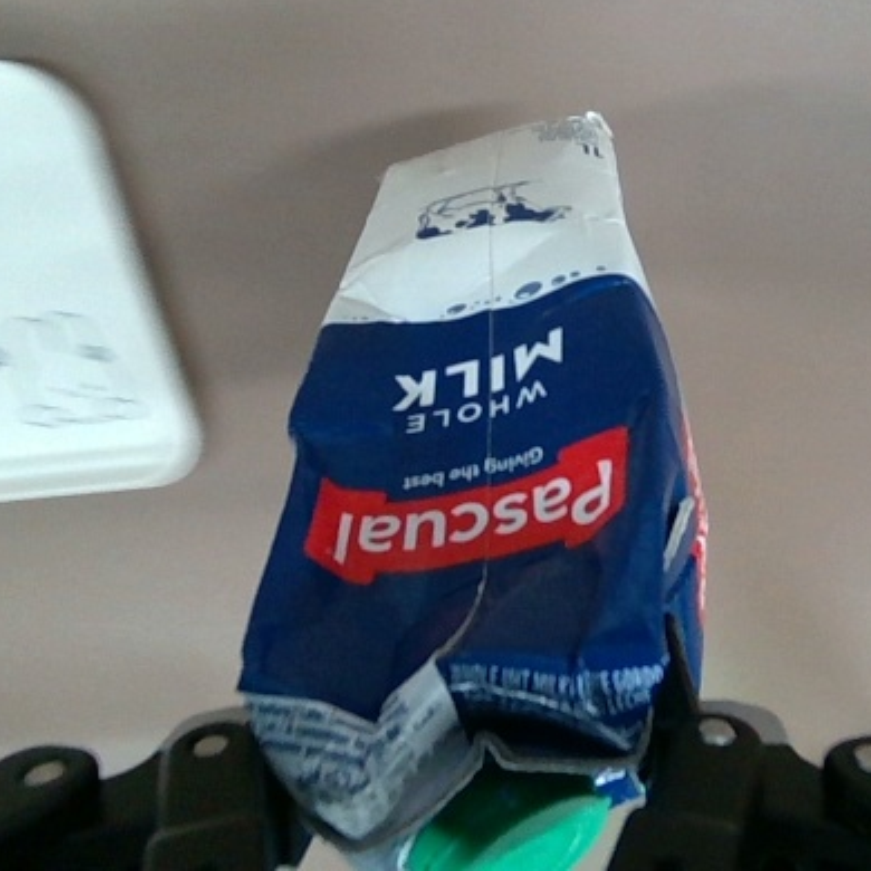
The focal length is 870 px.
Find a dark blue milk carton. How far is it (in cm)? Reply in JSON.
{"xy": [492, 530], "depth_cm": 12.8}
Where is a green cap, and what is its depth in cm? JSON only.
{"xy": [517, 820], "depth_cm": 11.7}
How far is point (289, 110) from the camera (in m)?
0.377
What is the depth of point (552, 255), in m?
0.196
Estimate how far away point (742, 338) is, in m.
0.427
